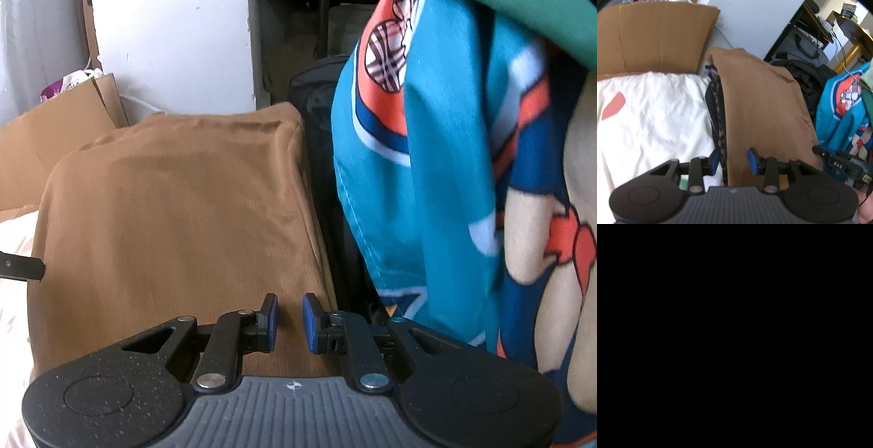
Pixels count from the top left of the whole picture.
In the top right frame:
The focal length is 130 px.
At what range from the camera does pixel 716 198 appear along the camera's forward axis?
0.05 m

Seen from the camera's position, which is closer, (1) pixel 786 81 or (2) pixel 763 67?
(2) pixel 763 67

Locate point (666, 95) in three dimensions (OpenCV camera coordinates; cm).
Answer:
(-14.8, -5.6, 24.5)

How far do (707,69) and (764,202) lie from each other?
0.905 ft

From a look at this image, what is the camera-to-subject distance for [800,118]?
0.27 metres

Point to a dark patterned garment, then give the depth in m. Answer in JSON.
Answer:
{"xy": [720, 120], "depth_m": 0.203}

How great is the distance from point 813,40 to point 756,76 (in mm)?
654

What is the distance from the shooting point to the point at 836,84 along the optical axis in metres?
0.25

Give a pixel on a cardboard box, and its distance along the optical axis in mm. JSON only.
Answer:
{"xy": [654, 38], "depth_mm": 198}

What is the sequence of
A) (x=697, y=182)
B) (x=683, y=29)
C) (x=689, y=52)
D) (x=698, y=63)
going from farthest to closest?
(x=698, y=63)
(x=689, y=52)
(x=683, y=29)
(x=697, y=182)

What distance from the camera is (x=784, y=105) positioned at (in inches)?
9.15

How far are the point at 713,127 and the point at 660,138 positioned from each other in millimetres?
105

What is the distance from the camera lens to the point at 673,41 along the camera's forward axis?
0.733ft

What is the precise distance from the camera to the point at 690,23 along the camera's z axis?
19.4cm

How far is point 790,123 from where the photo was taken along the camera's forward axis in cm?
22.3

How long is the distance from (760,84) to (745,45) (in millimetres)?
186

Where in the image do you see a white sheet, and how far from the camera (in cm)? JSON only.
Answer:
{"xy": [649, 117], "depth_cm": 21.0}

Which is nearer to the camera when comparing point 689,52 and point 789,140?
point 789,140

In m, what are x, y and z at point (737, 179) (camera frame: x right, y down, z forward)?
(0.004, 0.077, 0.156)

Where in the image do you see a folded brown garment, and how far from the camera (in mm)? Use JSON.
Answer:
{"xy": [762, 107], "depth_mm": 193}

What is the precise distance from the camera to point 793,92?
311 millimetres
